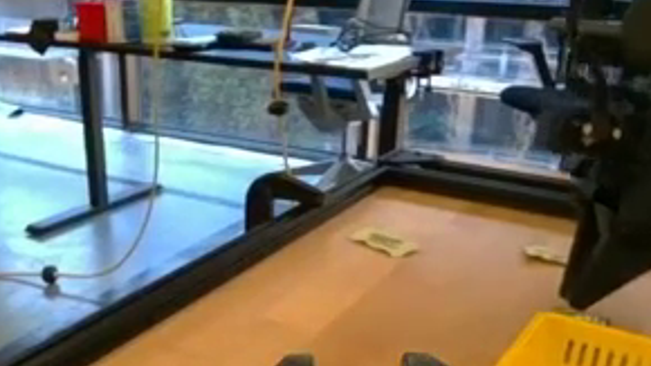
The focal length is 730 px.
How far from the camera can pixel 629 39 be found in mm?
439

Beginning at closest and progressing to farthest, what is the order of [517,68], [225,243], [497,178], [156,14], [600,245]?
[600,245], [225,243], [497,178], [156,14], [517,68]

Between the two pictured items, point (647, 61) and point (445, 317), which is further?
point (445, 317)

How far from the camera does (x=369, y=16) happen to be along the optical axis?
2.94 m

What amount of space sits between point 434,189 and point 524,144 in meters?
2.49

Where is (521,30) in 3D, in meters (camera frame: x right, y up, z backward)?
(0.807, 0.625, -3.156)

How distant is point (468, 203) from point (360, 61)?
1.52m

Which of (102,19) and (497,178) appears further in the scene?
(102,19)

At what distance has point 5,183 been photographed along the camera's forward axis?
11.214ft

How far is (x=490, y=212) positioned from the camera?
0.76 metres

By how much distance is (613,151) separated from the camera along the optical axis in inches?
18.86

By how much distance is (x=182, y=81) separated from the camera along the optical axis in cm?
365.0

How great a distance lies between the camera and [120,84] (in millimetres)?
3783

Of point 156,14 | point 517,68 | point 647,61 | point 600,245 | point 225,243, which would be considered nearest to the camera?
point 647,61

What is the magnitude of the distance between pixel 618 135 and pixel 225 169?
10.435ft

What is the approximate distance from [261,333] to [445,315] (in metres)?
0.14

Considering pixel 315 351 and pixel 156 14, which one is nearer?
pixel 315 351

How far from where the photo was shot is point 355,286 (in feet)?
1.86

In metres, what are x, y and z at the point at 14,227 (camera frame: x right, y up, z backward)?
(-1.267, -0.181, -2.866)

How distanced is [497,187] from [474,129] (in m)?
2.54

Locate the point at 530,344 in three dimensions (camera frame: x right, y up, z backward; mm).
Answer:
(107, -85, -384)

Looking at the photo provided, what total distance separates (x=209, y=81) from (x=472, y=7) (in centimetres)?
126.6

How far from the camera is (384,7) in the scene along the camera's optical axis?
2923 millimetres
